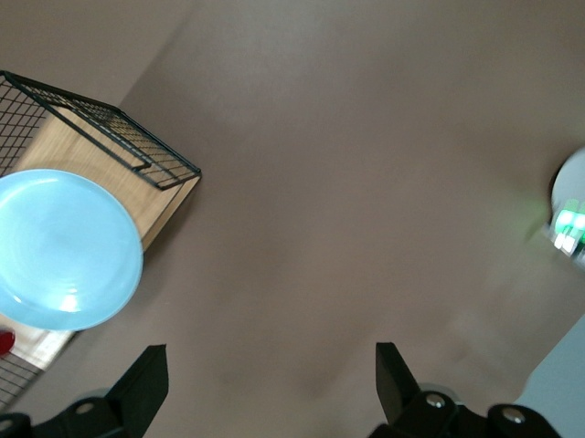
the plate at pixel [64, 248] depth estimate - 39.7 centimetres
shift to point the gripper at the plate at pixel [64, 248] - 24.8 centimetres left, 0.1 centimetres up
